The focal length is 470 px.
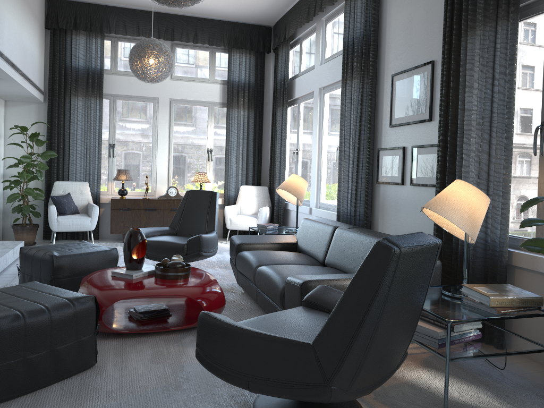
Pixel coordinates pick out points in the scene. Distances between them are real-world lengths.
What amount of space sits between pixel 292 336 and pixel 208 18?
6007mm

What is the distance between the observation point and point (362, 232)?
10.8ft

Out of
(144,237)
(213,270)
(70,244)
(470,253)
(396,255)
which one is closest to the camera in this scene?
(396,255)

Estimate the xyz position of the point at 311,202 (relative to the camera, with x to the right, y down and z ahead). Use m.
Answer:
(0.49, 0.22, 5.94)

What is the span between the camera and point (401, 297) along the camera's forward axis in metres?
1.65

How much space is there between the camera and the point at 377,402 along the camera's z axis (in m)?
2.12

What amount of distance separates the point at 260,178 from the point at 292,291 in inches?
186

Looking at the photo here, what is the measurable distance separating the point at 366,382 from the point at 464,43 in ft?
7.83

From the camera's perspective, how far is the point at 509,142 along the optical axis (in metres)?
2.76

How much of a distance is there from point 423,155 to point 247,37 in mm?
4293

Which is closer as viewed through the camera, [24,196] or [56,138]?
[24,196]

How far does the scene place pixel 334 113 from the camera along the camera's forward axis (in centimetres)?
548

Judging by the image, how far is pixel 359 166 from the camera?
4497 millimetres

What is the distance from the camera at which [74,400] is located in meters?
2.06

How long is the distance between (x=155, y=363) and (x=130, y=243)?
3.08 ft

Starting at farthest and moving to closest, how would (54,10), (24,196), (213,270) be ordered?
(54,10) → (24,196) → (213,270)

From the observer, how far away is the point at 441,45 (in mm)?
3547

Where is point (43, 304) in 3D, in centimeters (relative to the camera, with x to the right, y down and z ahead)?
(-108, 56, 222)

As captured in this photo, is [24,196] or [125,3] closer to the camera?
[24,196]

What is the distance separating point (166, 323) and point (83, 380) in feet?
2.82

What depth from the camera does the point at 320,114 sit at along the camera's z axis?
5.80 metres

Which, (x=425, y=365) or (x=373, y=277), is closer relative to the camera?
(x=373, y=277)

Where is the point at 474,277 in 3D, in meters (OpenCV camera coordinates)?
(1.26, 0.57, 2.92)
